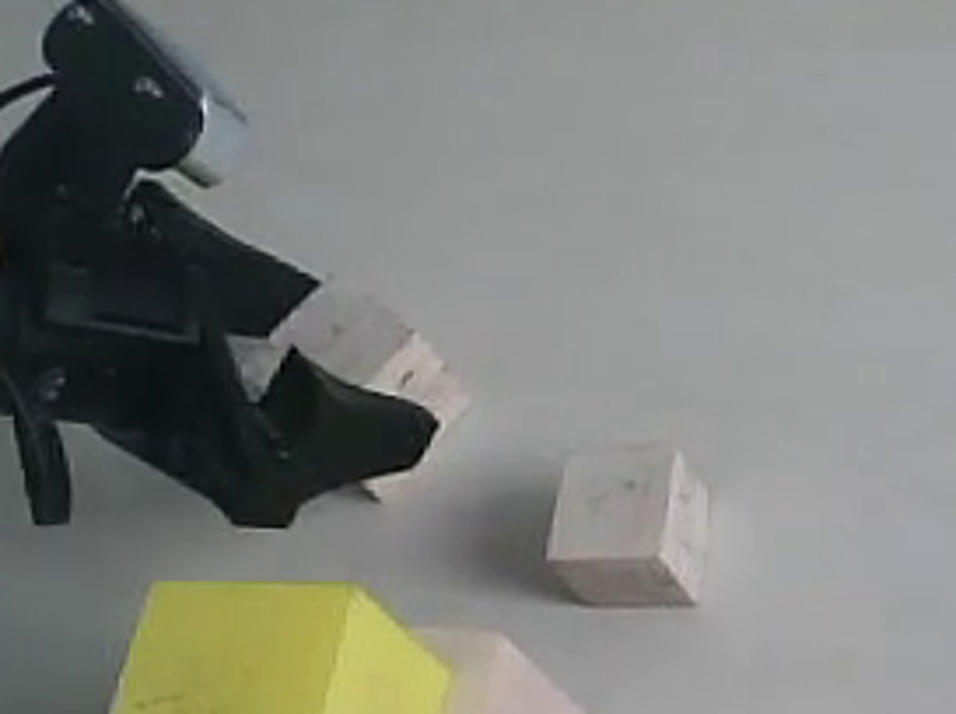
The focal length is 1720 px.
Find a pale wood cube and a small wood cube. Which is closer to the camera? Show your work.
Pale wood cube: at (348, 334), depth ≈ 60.0 cm
Small wood cube: at (628, 544), depth ≈ 53.5 cm
Comparison: 53.5 < 60.0
Closer: small wood cube
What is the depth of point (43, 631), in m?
0.642
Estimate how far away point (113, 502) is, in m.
0.663
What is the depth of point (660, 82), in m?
0.683
